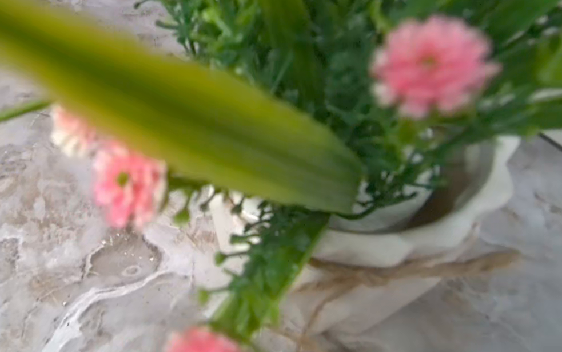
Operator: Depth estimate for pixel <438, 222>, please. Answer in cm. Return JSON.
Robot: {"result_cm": 10.9}
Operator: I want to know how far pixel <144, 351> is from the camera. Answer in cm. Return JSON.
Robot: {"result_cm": 15.6}
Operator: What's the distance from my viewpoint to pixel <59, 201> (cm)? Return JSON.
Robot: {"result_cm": 18.5}
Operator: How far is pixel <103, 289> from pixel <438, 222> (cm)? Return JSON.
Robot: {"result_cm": 13.9}
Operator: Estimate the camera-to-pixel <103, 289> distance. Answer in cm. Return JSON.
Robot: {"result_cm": 16.6}
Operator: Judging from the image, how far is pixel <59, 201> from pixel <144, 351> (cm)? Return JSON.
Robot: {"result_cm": 8.8}
